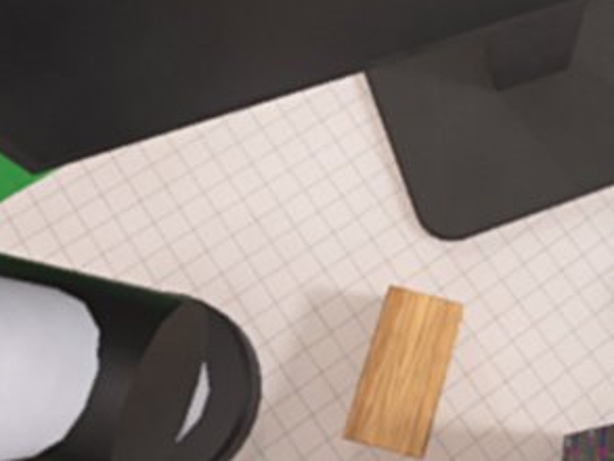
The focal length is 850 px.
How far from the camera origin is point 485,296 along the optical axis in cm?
55.8

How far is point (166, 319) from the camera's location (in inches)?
15.64

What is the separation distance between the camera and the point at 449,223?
1.850 feet

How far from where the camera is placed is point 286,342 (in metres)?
0.572

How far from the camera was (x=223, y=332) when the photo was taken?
0.544 m

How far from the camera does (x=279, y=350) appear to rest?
1.875 ft

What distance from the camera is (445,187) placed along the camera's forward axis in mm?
571
